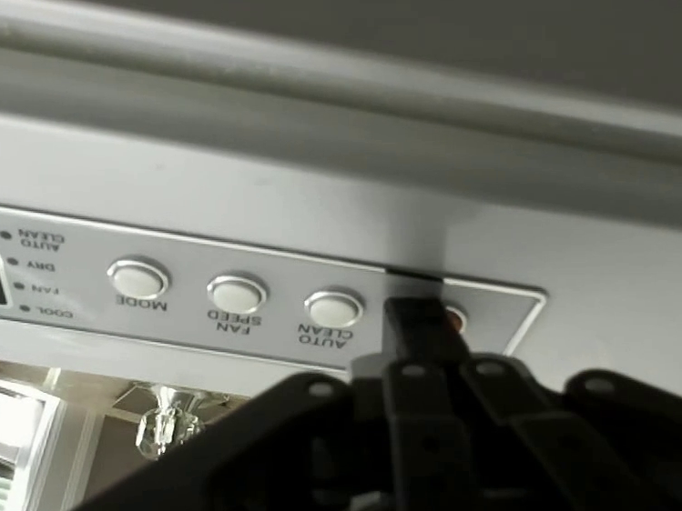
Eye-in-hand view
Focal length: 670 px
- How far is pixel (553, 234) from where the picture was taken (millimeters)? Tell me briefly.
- Pixel (553, 234) lies at roughly 157 mm from the camera.
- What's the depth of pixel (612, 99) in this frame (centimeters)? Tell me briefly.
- Looking through the camera, pixel (612, 99) is about 14 cm away.
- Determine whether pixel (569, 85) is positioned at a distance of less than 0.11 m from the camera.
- No.
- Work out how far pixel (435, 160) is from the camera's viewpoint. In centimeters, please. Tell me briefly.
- From the lens, pixel (435, 160) is about 15 cm away.
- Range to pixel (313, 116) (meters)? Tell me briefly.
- Seen from the camera, pixel (313, 116) lies at a depth of 0.15 m.
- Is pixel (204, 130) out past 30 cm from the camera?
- No.
